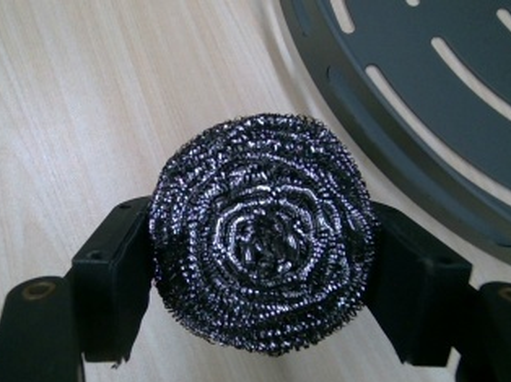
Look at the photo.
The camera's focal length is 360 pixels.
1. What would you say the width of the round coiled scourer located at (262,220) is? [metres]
0.049m
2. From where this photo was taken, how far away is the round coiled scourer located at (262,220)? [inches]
2.8in
